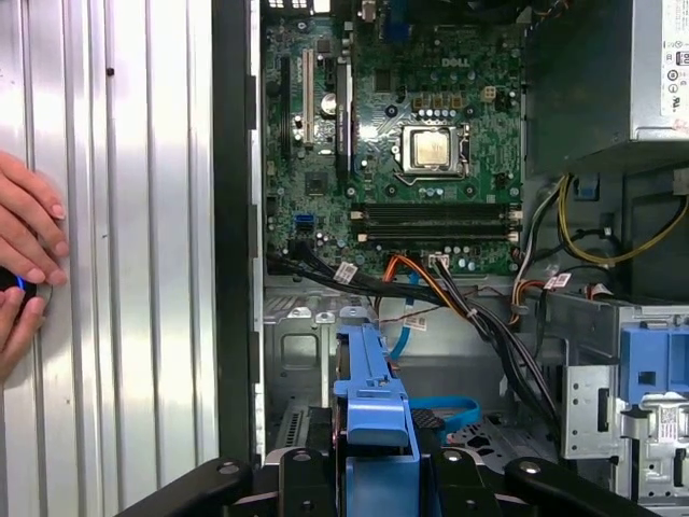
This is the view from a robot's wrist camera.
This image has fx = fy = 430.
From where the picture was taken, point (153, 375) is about 43 cm away.
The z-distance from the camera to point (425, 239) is 40 cm.
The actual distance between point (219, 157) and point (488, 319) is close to 25 cm.
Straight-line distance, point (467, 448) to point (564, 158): 26 cm.
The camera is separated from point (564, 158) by 35 cm.
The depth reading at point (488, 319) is 36 cm.
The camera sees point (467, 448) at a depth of 38 cm.
